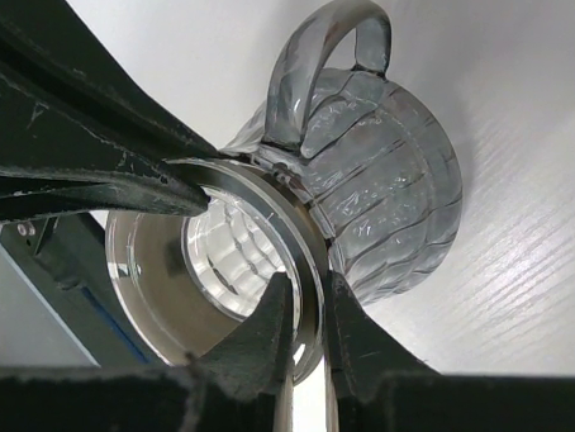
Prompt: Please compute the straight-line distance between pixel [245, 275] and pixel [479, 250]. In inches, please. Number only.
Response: 4.4

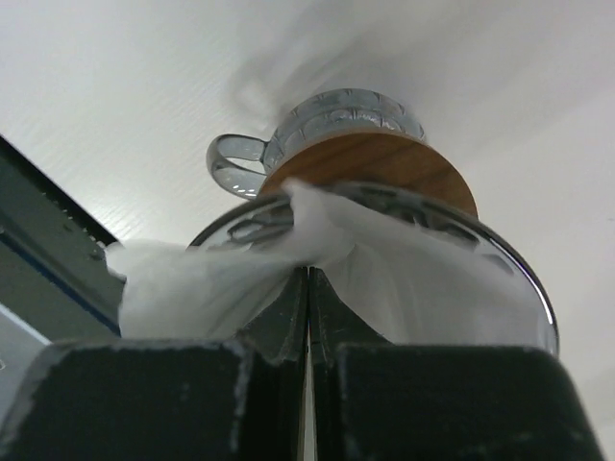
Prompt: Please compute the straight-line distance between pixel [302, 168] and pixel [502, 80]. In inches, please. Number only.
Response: 6.4

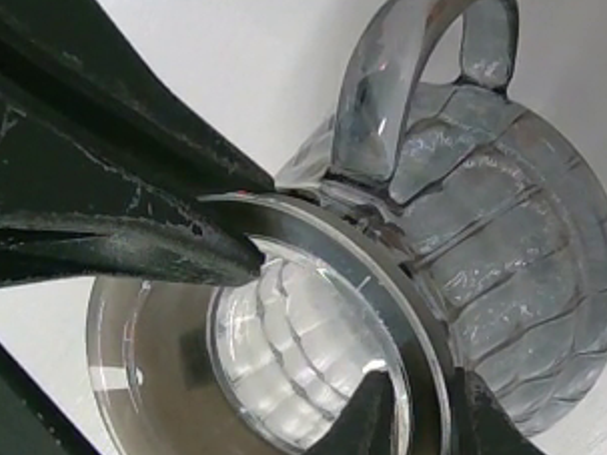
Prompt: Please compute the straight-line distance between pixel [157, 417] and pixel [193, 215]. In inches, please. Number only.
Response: 2.3

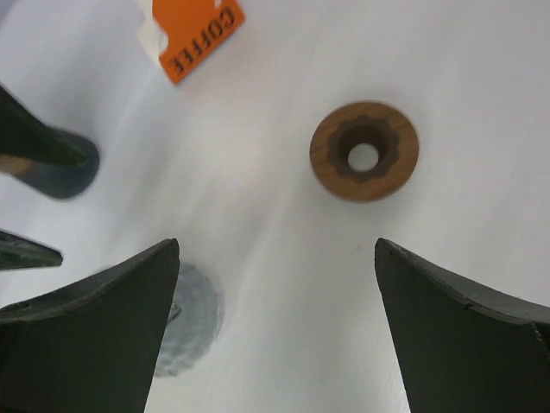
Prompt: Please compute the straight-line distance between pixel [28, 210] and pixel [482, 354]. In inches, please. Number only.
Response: 21.0

